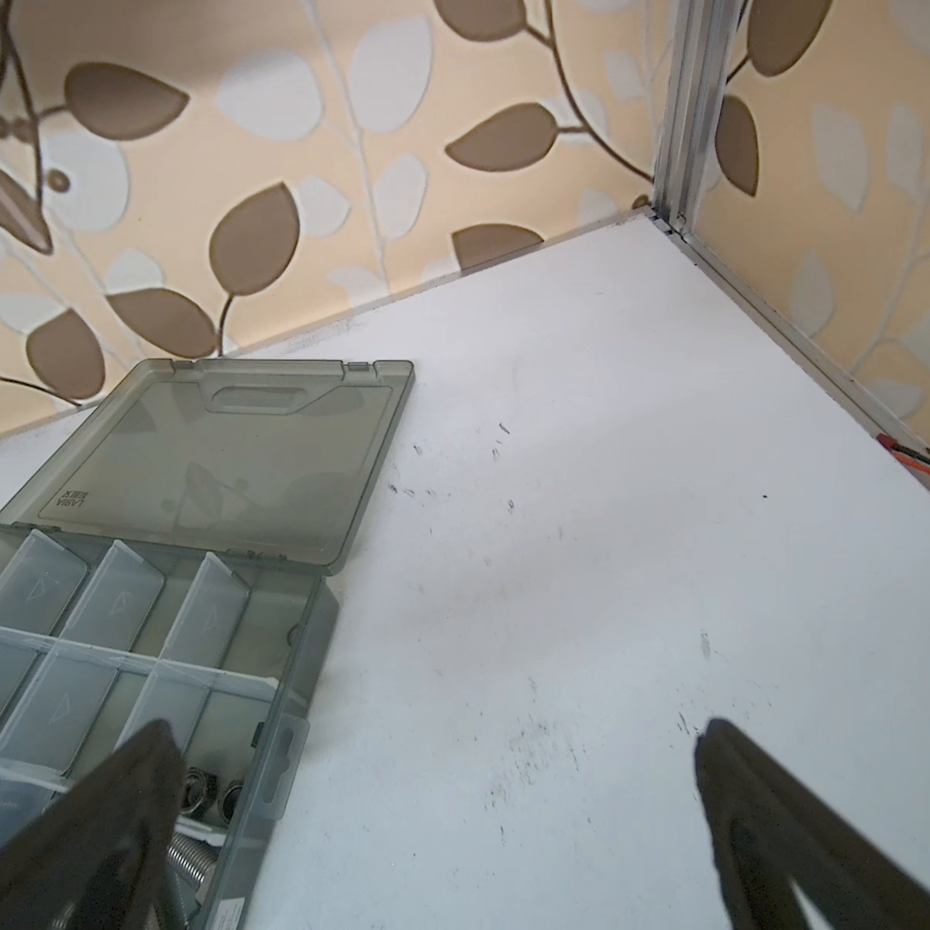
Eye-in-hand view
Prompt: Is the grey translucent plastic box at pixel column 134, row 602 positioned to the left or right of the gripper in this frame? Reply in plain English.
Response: left

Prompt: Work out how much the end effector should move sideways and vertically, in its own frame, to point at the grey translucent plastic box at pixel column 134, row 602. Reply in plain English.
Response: Move the gripper 0.209 m left and 0.163 m down.

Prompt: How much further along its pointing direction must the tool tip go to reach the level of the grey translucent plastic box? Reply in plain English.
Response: 0.219 m ahead.

